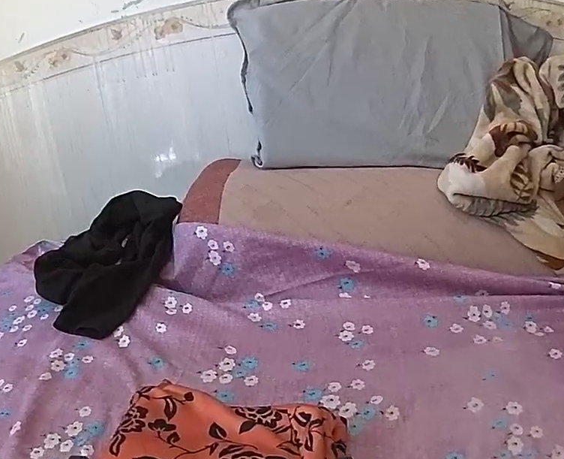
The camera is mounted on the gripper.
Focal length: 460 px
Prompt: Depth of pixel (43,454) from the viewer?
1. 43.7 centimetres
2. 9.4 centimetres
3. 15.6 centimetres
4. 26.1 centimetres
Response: 1. 43.7 centimetres

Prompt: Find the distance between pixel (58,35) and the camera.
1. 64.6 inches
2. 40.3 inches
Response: 2. 40.3 inches

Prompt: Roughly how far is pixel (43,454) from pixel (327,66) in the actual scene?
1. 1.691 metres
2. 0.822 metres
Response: 2. 0.822 metres

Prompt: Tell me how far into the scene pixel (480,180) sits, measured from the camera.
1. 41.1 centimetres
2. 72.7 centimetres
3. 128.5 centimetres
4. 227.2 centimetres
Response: 2. 72.7 centimetres

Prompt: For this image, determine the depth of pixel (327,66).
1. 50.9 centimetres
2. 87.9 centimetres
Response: 2. 87.9 centimetres

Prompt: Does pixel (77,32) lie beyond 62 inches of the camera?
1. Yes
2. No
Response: 2. No

